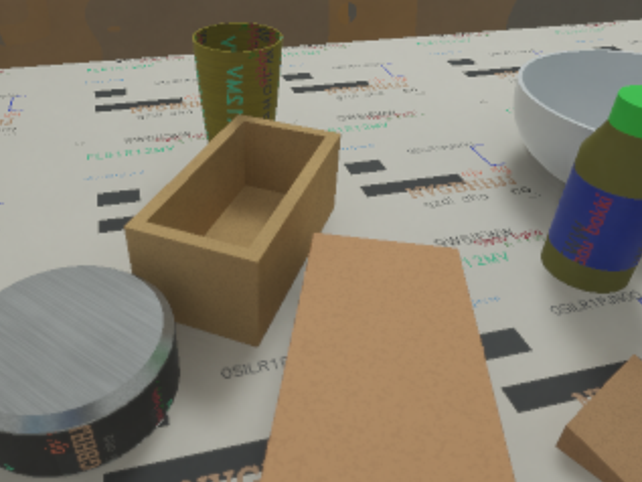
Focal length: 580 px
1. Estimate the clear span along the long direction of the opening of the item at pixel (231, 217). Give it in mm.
108
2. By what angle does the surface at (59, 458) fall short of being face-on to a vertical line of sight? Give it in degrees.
90
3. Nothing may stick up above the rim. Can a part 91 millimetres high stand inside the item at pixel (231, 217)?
nope
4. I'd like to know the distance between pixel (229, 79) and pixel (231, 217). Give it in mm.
81
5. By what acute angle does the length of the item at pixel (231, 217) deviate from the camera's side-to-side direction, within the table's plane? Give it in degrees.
72
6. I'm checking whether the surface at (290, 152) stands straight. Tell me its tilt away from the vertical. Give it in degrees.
0
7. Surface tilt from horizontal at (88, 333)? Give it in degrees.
0
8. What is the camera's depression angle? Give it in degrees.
37
